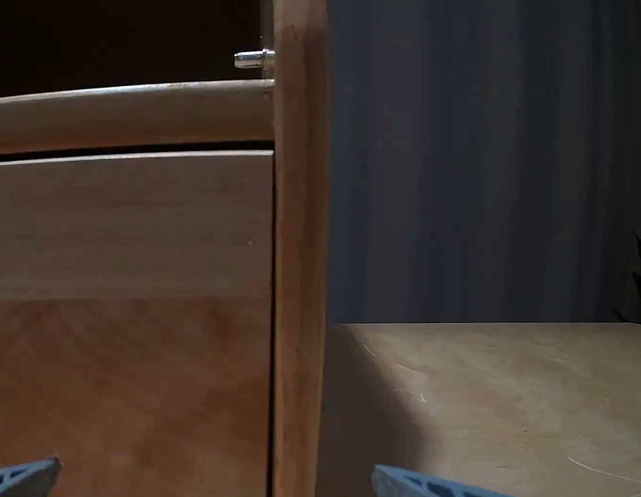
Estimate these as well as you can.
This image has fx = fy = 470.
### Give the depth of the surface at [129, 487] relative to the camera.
12.5 cm

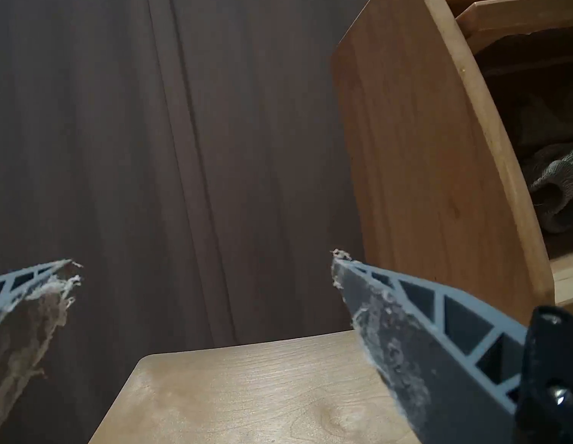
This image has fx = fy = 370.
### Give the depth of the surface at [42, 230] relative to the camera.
97.5 cm

